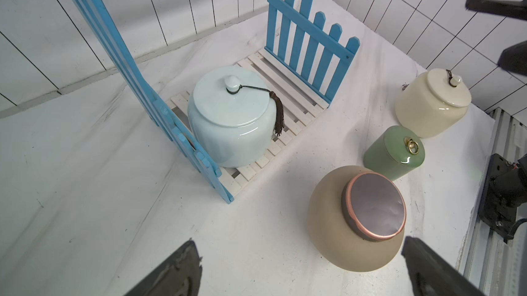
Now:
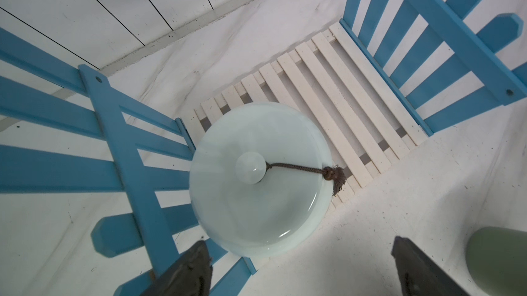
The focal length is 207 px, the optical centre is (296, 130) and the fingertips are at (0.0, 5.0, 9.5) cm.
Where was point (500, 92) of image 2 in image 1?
[345, 59]
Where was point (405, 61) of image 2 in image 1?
[305, 61]
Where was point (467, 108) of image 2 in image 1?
[338, 77]
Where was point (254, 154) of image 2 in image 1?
[234, 78]
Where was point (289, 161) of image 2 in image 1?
[251, 85]
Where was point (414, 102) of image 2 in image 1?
[316, 86]
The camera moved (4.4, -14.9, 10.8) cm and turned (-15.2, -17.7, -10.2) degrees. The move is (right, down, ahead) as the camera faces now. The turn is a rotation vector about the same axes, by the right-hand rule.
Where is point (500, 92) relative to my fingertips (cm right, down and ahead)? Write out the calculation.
Same point in image 1: (345, 59)
Lens distortion: small, but non-square pixels can throw off triangulation
Depth ≈ 16.8 cm
Right of the camera ≈ 16.5 cm
Down from the camera ≈ -2.9 cm
From the fingertips = (right, down, depth) − fingertips = (16.5, -2.9, 16.8) − (0.0, 5.0, 9.5) = (16.5, -7.9, 7.3) cm
Between the fingers? no
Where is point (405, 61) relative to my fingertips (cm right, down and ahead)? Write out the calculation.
Same point in image 1: (305, 61)
Lens distortion: small, but non-square pixels can throw off triangulation
Depth ≈ 25.6 cm
Right of the camera ≈ 13.4 cm
Down from the camera ≈ -8.0 cm
From the fingertips = (right, down, depth) − fingertips = (13.4, -8.0, 25.6) − (0.0, 5.0, 9.5) = (13.4, -13.0, 16.1) cm
Between the fingers? no
